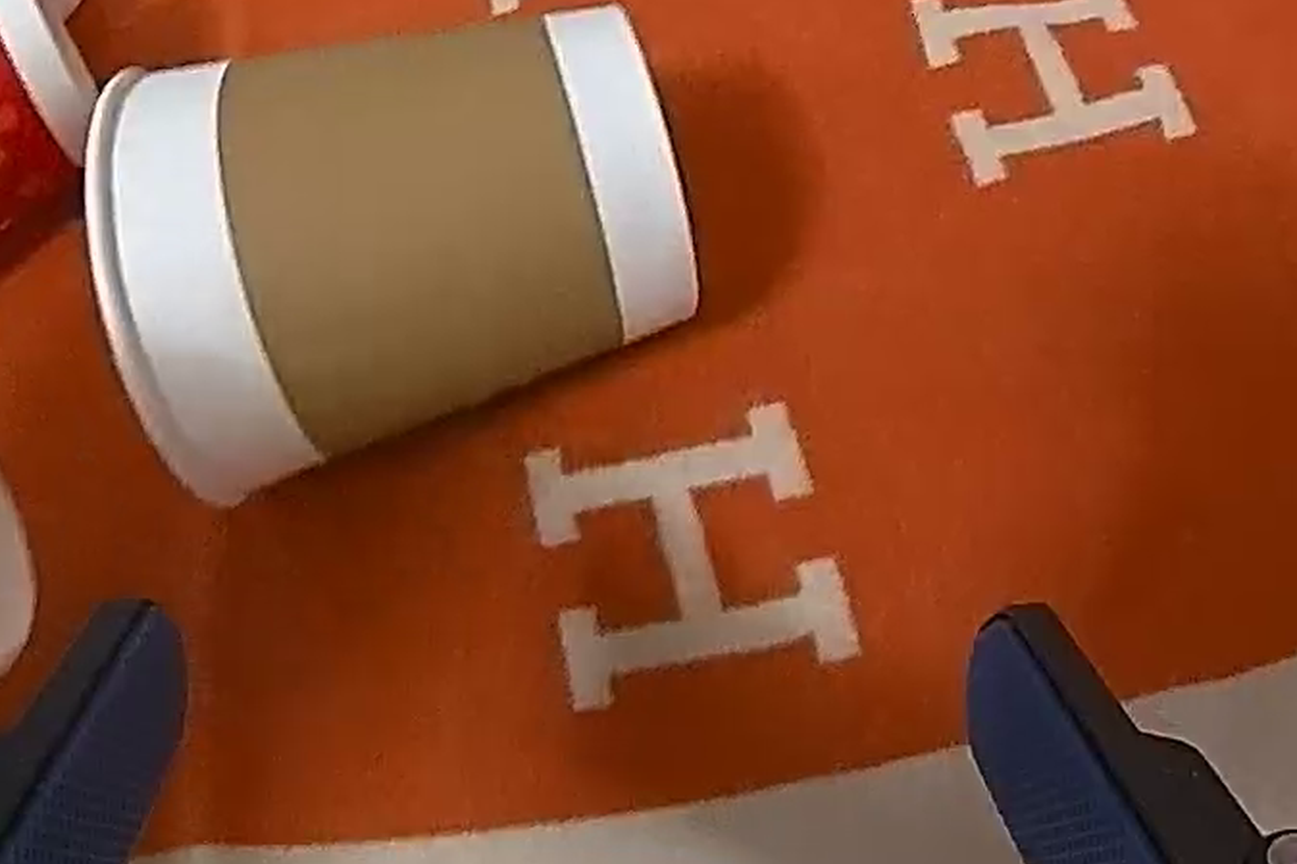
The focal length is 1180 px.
Report the longest visible dimension of the brown-sleeved white paper cup at x=353, y=243. Give it in inches.
Answer:
3.5 in.
Before I do anything, I need to know how wide the brown-sleeved white paper cup at x=353, y=243 is. Give it in inches.
Answer:
It's about 2.4 in across.
